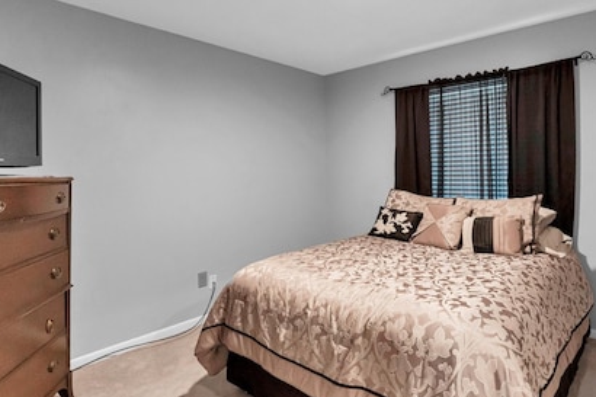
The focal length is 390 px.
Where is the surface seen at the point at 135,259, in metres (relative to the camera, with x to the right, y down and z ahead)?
(-1.16, 0.43, 3.13)

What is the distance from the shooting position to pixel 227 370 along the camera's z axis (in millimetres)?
2480

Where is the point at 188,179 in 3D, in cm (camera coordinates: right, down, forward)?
(-88, -17, 339)

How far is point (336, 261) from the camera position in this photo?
2.41 m

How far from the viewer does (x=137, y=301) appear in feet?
10.4

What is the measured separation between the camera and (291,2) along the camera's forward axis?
2.56 metres

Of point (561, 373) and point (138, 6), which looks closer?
point (561, 373)

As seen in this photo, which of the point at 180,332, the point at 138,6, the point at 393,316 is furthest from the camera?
the point at 180,332

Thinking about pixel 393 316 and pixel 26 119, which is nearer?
pixel 393 316

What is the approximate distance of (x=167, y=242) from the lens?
10.8 feet

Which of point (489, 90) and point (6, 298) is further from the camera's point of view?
point (489, 90)

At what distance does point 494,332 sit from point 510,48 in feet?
8.21

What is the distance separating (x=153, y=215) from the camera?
320cm

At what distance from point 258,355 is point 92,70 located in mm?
2182

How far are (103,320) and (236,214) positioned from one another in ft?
4.13

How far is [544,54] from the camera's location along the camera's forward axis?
2752 millimetres

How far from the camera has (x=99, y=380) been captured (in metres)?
2.66

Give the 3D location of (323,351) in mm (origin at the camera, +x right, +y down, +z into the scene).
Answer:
(127, 666, 1820)

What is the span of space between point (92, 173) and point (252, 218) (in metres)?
1.42

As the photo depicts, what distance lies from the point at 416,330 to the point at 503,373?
33cm

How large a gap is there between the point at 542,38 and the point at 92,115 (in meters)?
3.36

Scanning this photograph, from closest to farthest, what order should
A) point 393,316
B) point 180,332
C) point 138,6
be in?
1. point 393,316
2. point 138,6
3. point 180,332

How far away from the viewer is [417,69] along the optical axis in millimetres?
3604
